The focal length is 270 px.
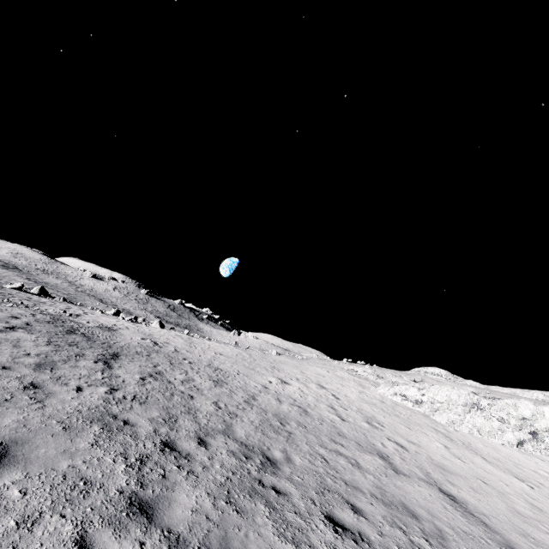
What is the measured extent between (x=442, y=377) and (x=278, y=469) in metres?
32.6

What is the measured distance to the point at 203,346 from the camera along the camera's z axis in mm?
26031

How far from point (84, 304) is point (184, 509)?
180 ft

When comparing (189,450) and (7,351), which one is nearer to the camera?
(189,450)

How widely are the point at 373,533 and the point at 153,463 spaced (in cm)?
496

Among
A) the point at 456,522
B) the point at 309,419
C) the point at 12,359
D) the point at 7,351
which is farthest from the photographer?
the point at 309,419

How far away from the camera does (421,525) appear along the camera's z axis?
6.84 metres

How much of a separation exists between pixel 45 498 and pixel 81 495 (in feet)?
1.52

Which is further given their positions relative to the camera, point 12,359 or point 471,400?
point 471,400

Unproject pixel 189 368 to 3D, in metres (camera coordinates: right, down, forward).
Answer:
(-4.92, 5.42, 15.83)

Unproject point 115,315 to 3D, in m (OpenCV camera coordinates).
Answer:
(-26.88, 6.88, 46.38)

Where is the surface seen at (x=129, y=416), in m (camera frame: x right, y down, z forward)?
(-3.96, 3.89, 7.52)

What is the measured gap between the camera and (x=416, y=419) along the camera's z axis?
17.0m

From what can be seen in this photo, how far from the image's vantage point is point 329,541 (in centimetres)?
529

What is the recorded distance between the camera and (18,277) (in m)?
55.2

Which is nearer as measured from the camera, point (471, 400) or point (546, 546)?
point (546, 546)

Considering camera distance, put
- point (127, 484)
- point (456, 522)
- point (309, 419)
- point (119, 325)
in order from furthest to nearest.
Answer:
point (119, 325) > point (309, 419) > point (456, 522) > point (127, 484)

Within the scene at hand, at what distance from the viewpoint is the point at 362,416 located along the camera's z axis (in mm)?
15383

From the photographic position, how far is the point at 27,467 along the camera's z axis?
14.8 ft

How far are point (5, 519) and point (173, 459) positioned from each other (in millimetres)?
3065

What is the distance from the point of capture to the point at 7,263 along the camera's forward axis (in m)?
76.3

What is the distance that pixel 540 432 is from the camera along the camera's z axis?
14.7m

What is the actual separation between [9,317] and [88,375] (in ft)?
29.5
